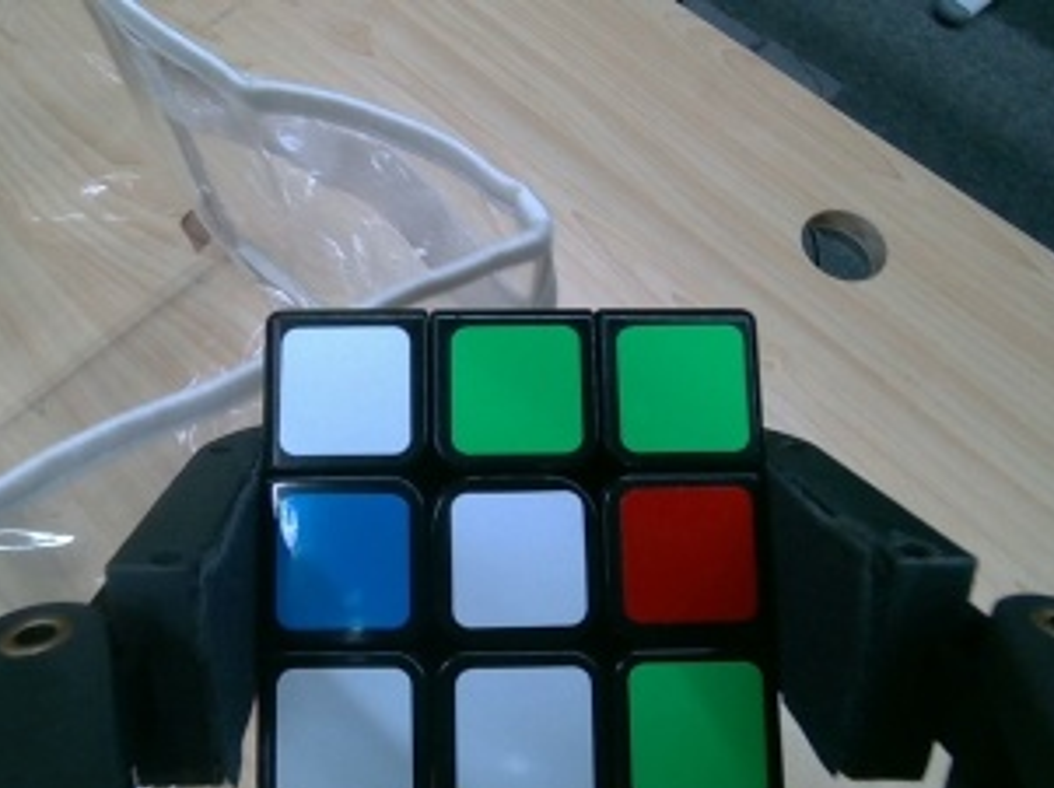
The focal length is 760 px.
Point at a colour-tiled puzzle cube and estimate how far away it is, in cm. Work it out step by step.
Location: (519, 614)
Edge pixels: (264, 569), (768, 569)
Apparent span = 768 − 264 = 504 px
True span ≈ 5.7 cm
Distance from the camera = focal length × true span ÷ apparent span = 760 × 5.7 ÷ 504 = 8.6 cm
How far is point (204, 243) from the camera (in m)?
0.429
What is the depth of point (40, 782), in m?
0.049
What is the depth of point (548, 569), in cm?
8.6
